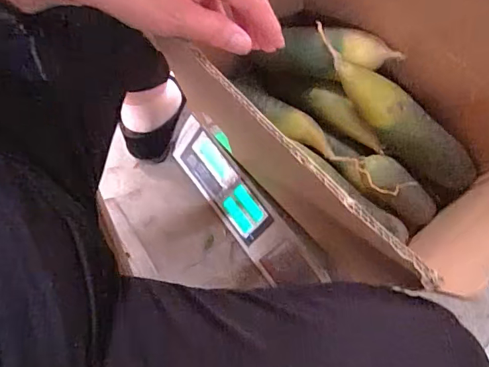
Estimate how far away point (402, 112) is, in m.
0.460
